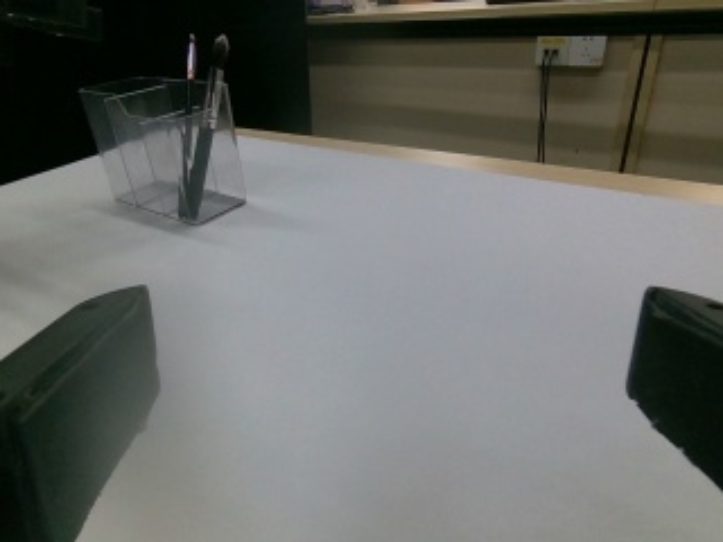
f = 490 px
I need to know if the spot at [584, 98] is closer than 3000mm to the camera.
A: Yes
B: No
A
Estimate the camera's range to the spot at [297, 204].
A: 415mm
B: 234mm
A
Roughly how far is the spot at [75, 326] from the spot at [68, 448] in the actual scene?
19mm.
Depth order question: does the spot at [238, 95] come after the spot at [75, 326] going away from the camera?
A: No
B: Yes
B
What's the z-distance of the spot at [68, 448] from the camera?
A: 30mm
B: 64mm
B
